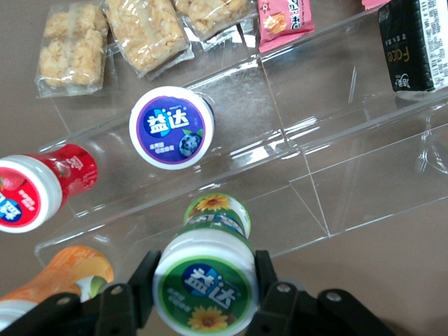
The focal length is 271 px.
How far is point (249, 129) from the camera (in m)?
0.342
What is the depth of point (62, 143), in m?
0.349
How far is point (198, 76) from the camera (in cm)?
32.8
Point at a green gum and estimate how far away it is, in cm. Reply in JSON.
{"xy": [204, 282], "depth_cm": 12.4}
